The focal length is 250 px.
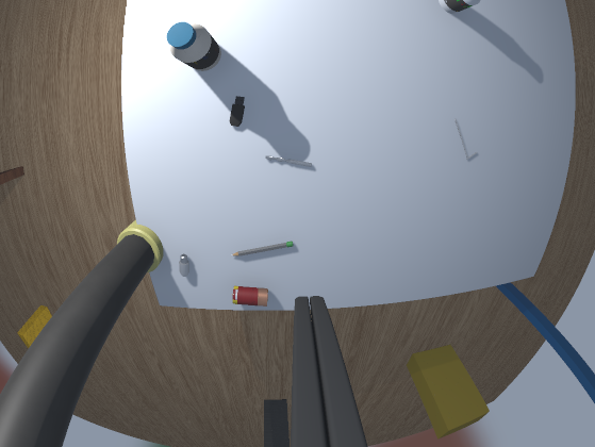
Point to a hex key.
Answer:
(463, 142)

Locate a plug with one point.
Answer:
(184, 265)

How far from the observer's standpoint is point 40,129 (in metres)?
0.826

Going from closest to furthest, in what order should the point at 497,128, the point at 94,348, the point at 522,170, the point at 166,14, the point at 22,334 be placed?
the point at 94,348 → the point at 166,14 → the point at 497,128 → the point at 522,170 → the point at 22,334

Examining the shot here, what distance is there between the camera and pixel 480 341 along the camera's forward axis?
1910mm

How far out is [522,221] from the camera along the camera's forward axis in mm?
454

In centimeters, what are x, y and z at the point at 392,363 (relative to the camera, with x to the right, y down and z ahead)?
(81.0, 117.1, 179.9)

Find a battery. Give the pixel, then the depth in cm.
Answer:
(250,296), 41.7 cm

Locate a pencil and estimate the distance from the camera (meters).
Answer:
(264, 249), 0.406 meters

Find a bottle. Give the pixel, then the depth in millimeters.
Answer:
(194, 46), 211 millimeters

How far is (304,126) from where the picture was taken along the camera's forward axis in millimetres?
342

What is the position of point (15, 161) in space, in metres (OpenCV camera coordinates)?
(-1.824, -0.414, 0.849)

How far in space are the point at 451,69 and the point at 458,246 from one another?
1.127 feet

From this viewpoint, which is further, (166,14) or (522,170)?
(522,170)

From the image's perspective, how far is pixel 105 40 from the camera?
0.731 metres

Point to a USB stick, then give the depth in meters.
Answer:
(237, 112), 0.318 meters

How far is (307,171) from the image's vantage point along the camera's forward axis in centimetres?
37.0

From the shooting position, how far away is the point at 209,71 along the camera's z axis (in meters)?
0.296

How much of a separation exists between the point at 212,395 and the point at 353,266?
7.169ft

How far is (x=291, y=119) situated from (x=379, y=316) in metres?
1.515

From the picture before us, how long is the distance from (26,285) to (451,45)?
2901 millimetres

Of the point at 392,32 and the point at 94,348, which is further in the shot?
the point at 392,32

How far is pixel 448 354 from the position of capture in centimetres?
170.6
